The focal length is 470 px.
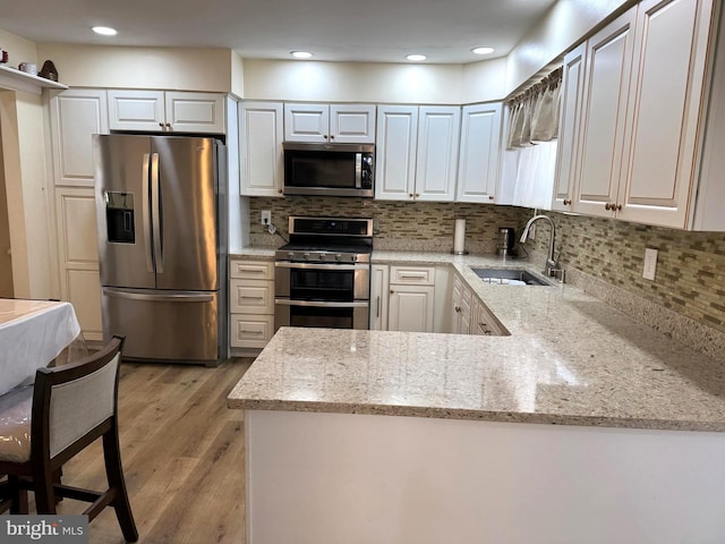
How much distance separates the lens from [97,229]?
11.5 ft

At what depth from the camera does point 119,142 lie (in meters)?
3.35

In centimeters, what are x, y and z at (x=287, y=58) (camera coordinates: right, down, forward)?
(-59, -167, 367)

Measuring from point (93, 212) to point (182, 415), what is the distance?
74.2 inches

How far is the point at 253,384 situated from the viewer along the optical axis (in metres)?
1.23

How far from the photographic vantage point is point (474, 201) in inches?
148

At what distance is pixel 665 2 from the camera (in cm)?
140

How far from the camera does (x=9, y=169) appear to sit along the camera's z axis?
340 centimetres

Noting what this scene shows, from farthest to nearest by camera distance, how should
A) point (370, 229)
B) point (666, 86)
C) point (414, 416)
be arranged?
1. point (370, 229)
2. point (666, 86)
3. point (414, 416)

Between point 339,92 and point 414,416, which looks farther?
point 339,92

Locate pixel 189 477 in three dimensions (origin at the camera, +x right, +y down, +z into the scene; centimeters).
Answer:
(-83, 99, 225)

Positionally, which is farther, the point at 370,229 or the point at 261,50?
the point at 370,229

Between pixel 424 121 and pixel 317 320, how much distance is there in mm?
1796

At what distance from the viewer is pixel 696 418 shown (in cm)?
112

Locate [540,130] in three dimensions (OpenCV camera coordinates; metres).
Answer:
(1.01, -0.80, 2.66)

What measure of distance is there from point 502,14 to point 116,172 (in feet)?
9.11

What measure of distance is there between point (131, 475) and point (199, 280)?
5.11ft

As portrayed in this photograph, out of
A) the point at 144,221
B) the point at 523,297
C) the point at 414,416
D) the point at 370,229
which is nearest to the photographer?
the point at 414,416

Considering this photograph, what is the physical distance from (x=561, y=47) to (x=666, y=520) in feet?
6.76

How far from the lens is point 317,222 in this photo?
13.5 ft

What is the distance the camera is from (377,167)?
3807 mm

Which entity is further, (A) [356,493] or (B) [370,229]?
(B) [370,229]

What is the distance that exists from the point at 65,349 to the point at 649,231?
2658 millimetres
